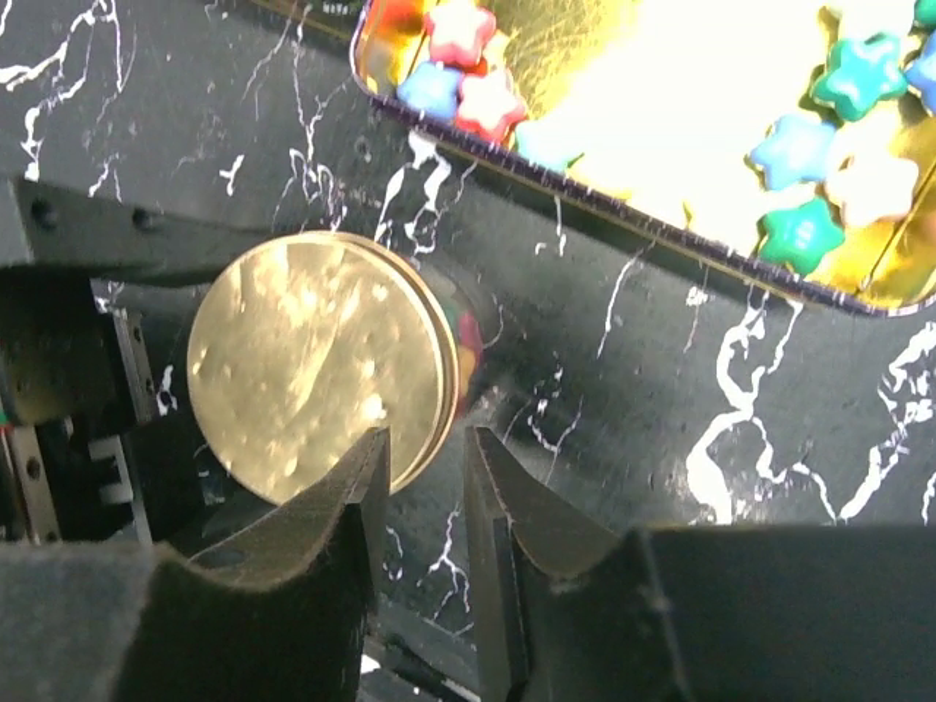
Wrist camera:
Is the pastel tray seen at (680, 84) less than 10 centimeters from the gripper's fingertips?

nope

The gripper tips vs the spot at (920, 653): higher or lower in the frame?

higher

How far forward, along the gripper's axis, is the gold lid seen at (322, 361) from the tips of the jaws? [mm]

about 36 millimeters

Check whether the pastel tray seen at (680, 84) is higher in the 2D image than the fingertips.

yep

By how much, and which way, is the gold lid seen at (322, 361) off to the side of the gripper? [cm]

left 3.0 centimeters

